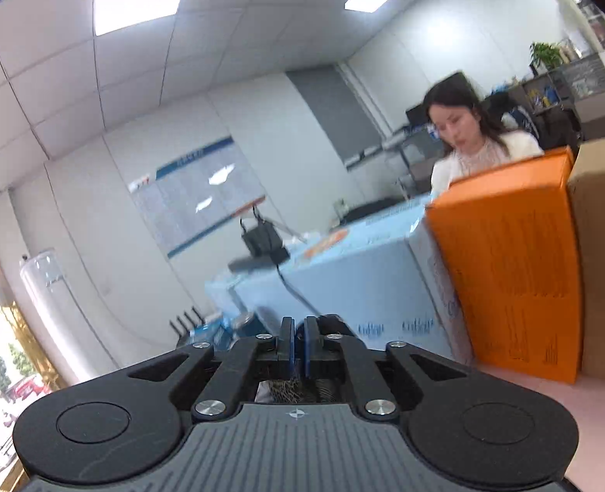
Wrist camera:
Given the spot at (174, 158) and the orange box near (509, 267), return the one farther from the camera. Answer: the spot at (174, 158)
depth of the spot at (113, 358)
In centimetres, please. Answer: 197.3 centimetres
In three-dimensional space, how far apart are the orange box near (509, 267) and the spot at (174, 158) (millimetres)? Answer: 2841 millimetres
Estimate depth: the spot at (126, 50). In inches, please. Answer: 56.1 inches
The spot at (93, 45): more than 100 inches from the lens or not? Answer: no
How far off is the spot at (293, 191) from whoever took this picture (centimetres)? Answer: 314.6 centimetres
